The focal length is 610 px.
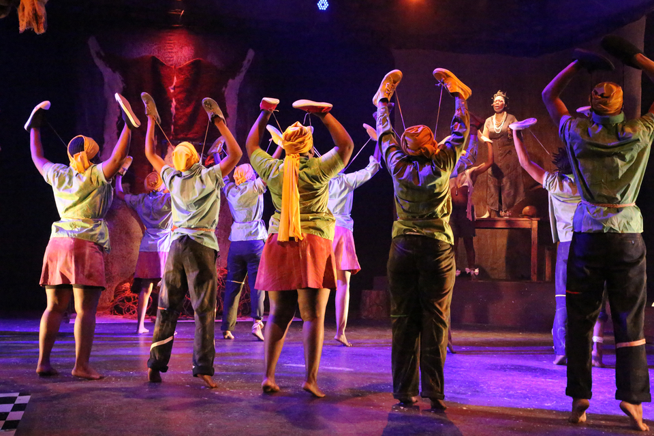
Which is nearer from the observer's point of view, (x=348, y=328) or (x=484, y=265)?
(x=348, y=328)

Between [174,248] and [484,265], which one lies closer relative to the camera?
[174,248]

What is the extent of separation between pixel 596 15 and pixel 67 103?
23.0 ft

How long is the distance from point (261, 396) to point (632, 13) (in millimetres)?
6678

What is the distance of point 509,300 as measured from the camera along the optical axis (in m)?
7.50

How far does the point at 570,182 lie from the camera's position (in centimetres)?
466

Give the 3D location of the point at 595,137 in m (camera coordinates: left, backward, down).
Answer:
(-1.40, -3.17, -0.42)

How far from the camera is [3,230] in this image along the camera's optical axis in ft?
26.7

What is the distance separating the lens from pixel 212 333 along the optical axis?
388cm

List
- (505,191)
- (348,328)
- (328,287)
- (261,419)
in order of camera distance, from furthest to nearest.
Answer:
(505,191) → (348,328) → (328,287) → (261,419)

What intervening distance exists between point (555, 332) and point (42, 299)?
6.61 metres

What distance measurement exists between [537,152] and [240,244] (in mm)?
4777

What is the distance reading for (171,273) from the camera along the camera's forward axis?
393cm

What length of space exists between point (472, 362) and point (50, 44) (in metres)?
6.62

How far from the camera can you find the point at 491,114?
8766 millimetres

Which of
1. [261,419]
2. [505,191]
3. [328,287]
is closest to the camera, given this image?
[261,419]

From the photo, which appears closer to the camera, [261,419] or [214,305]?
[261,419]

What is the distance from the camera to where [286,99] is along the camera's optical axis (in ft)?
27.8

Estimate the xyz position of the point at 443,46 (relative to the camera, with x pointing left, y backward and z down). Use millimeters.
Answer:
(-1658, -8633, -2431)

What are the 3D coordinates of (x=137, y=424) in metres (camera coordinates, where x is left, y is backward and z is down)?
(0.91, -2.91, 0.99)

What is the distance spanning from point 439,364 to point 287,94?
588 cm

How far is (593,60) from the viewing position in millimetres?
3195

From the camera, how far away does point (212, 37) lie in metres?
8.28
